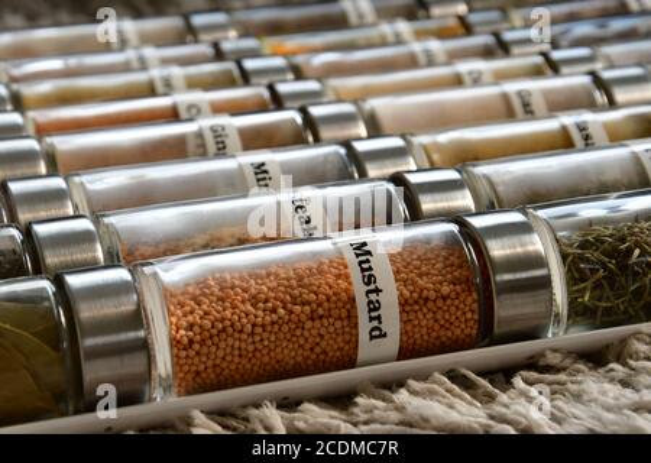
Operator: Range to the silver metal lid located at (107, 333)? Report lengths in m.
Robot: I'd say 0.586 m.
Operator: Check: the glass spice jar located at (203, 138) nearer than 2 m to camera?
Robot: yep
